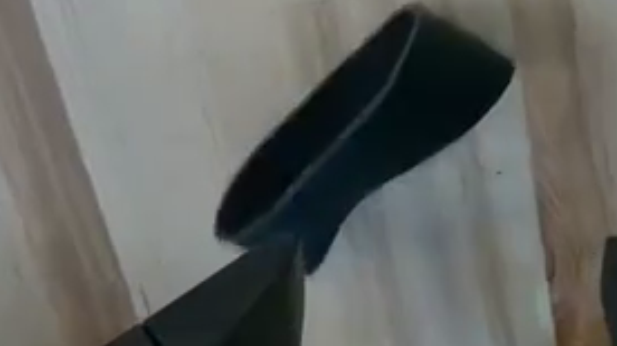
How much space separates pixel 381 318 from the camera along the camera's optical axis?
0.486 ft

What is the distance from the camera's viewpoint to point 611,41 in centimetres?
11.9

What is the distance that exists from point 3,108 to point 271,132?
0.06 metres

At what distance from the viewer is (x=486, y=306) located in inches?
5.60

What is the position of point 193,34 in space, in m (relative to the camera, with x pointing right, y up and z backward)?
(-0.021, 0.025, -0.135)

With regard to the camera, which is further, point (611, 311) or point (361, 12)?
point (361, 12)

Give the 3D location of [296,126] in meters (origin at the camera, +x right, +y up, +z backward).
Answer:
(-0.002, 0.008, -0.126)

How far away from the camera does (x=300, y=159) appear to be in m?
0.12

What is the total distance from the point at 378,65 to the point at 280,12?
26 mm

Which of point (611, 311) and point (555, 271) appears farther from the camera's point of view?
point (555, 271)

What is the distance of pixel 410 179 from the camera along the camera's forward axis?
13.6 centimetres

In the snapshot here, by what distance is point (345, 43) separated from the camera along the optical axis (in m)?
0.13

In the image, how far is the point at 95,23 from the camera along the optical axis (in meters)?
0.14

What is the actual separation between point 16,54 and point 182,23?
34 mm

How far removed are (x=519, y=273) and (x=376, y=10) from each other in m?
0.06

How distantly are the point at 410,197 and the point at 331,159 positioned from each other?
29mm

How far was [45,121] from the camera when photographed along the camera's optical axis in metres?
0.15

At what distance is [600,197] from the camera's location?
0.13 m

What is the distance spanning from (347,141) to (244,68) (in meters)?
0.03

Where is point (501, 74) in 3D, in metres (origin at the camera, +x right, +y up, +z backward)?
(0.031, 0.016, -0.115)
